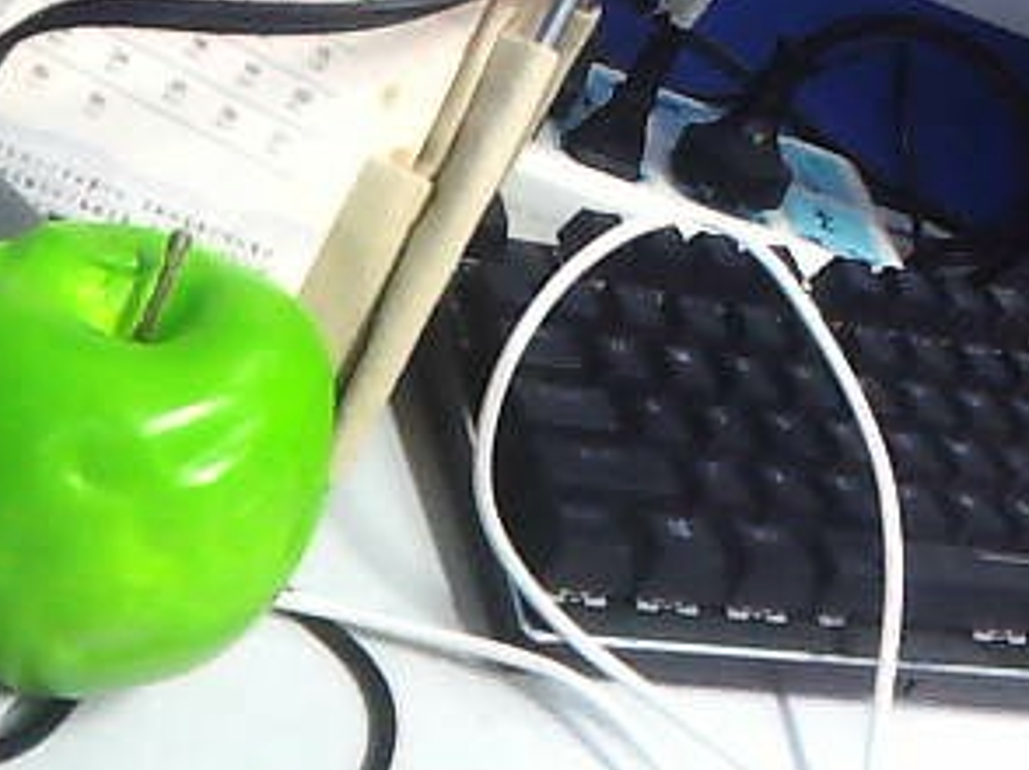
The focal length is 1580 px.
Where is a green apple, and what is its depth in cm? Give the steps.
Position in the image: (99, 425)
Edge pixels: (73, 695), (115, 225)
Apparent span = √((115 − 73)² + (695 − 225)²) = 472 px
Real span ≈ 8.1 cm
Distance = focal length × real span ÷ apparent span = 1580 × 8.1 ÷ 472 = 27.1 cm
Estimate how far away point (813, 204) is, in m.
0.534
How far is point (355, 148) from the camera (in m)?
0.348
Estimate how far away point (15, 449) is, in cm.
24.9
